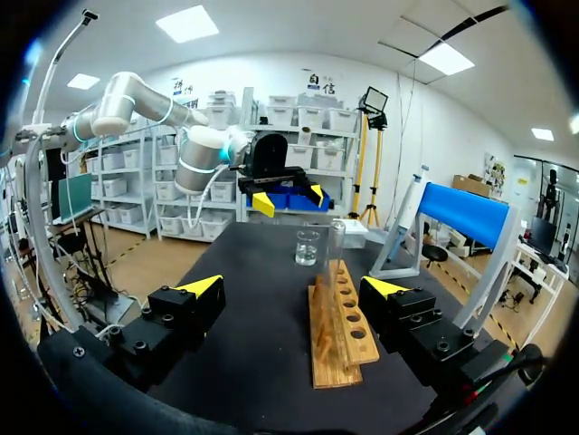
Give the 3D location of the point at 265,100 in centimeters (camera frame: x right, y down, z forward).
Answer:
(-36.1, -144.5, 214.7)

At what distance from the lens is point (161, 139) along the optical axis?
2108mm

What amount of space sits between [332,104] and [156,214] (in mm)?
2659

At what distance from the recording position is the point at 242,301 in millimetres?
358

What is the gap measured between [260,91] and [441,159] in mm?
2964

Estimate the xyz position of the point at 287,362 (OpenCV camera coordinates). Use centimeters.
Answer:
(-1.0, 22.8, 22.6)

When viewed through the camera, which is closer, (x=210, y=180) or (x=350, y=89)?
(x=210, y=180)

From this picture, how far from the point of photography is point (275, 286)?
1.375 feet

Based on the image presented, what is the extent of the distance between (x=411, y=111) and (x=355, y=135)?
140.9 cm

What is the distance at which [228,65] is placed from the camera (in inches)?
78.00

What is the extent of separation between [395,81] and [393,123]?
73.0cm

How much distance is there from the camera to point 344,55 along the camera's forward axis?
190.7 centimetres

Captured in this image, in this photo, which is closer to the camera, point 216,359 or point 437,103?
point 216,359

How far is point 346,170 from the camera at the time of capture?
216.8 cm

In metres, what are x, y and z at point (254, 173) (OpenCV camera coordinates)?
(-0.074, -0.074, 0.357)

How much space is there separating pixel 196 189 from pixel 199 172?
47 millimetres

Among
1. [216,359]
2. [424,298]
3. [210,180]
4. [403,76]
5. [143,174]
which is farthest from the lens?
[403,76]

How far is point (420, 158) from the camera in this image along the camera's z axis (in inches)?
92.95

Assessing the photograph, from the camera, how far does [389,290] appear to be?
7.9 centimetres

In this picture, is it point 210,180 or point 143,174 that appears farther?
point 143,174

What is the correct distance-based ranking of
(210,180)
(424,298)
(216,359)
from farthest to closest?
(210,180)
(216,359)
(424,298)

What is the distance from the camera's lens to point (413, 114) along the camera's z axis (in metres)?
2.186

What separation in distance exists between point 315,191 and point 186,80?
9.899 feet
